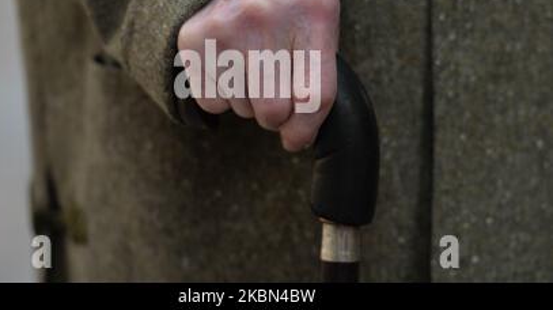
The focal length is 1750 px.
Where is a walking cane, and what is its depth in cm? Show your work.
Position in the image: (337, 171)
Edge pixels: (337, 57), (356, 280)
Size in the image = √((356 − 337)² + (280 − 57)²) = 224 px
Actual size ≈ 12.3 cm
Distance from the camera = focal length × actual size ÷ size in the image = 1750 × 12.3 ÷ 224 = 96.1 cm
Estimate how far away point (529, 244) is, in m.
1.066
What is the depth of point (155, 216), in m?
1.151
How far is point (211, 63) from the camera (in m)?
0.950
